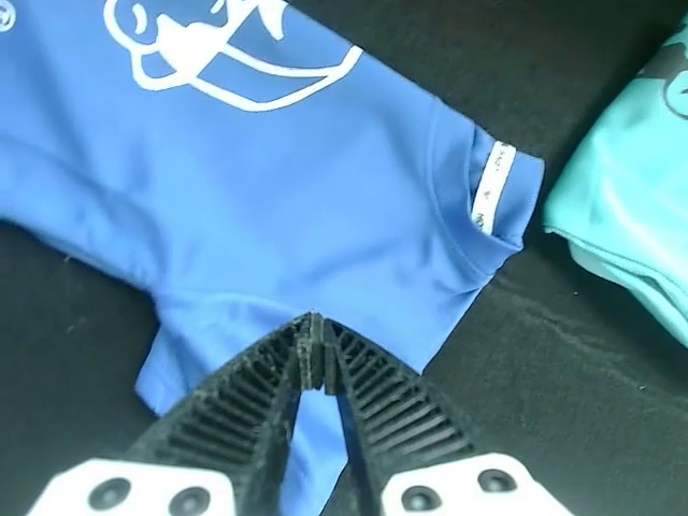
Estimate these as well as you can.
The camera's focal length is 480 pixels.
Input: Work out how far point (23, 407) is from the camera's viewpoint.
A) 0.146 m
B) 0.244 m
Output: B) 0.244 m
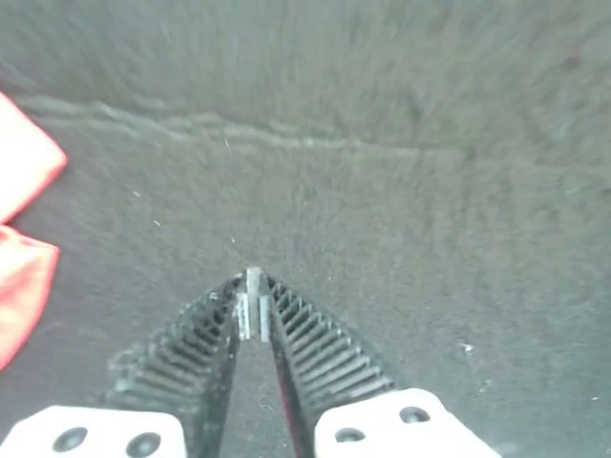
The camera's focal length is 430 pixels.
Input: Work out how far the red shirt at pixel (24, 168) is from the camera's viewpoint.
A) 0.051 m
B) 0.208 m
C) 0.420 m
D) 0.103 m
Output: B) 0.208 m
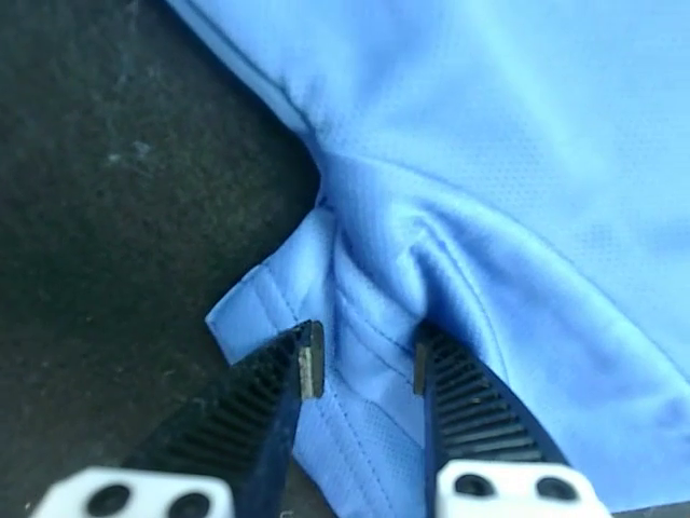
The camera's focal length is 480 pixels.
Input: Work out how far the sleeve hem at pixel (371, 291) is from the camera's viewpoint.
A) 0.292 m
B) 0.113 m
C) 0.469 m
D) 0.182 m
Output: B) 0.113 m
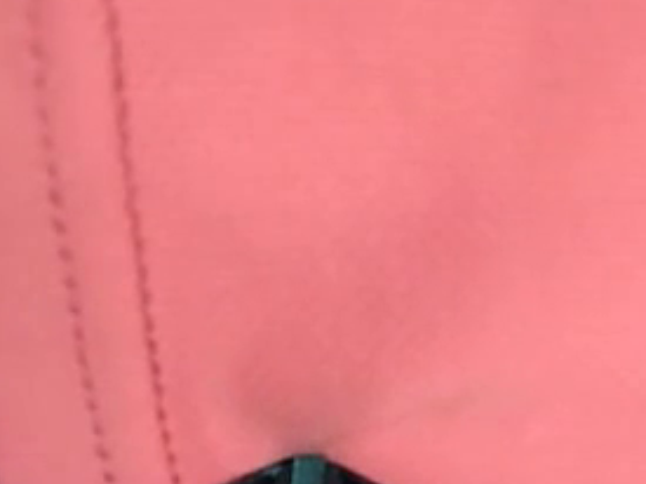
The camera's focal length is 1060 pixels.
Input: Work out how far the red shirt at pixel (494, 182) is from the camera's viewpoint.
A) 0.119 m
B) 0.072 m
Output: A) 0.119 m
